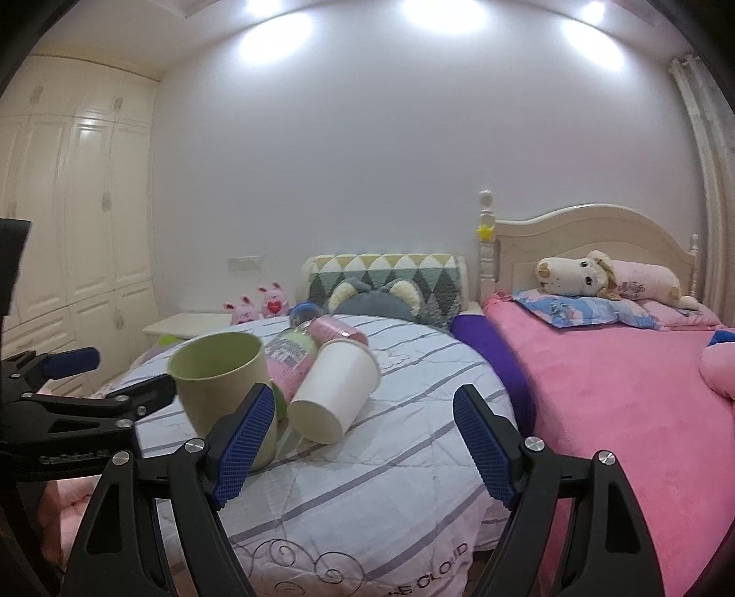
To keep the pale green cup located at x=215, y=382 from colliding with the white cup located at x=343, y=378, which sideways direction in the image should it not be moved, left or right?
right
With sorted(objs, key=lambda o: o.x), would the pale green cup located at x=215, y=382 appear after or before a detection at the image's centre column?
before
